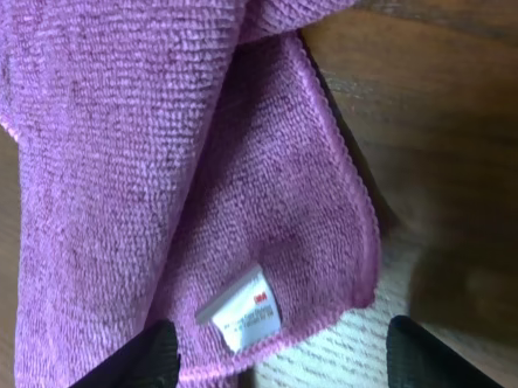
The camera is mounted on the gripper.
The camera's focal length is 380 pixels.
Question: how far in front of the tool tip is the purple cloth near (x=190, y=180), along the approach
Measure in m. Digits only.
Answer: 0.026

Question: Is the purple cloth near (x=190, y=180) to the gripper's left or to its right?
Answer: left

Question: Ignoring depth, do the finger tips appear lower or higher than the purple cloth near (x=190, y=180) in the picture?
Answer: lower

